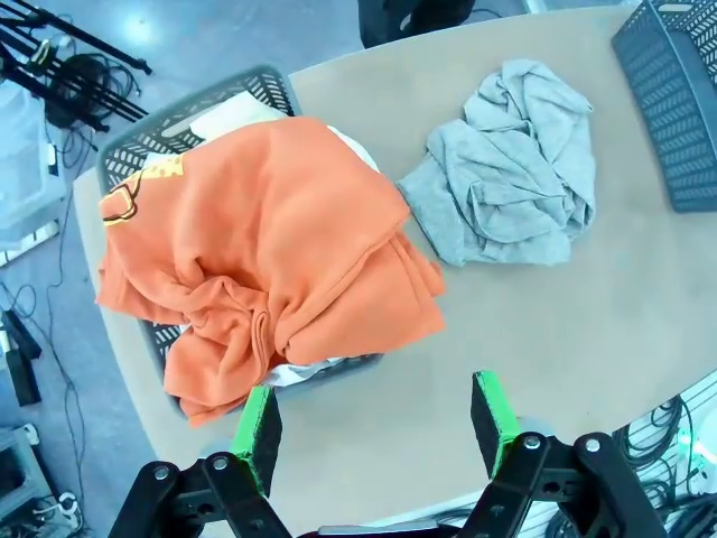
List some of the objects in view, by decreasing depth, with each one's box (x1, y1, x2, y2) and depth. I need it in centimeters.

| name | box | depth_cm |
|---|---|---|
| clear plastic bin | [0, 82, 67, 250] | 139.0 |
| light blue cloth | [398, 59, 595, 266] | 42.6 |
| gray plastic basket | [97, 65, 382, 393] | 38.2 |
| orange cloth | [97, 118, 444, 426] | 30.0 |

